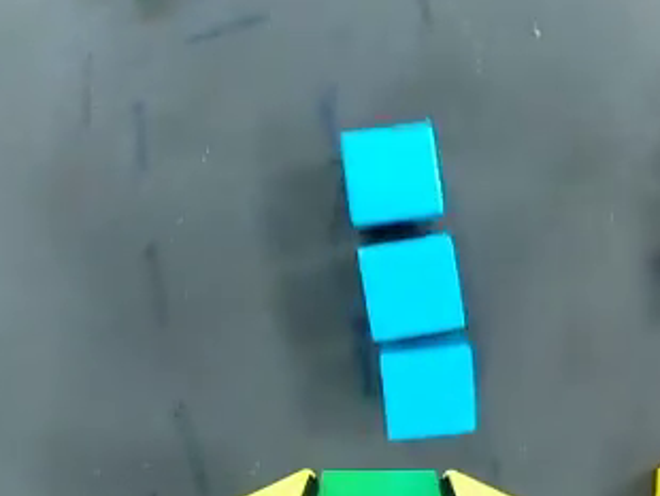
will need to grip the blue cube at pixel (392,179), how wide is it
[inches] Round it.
1 inch

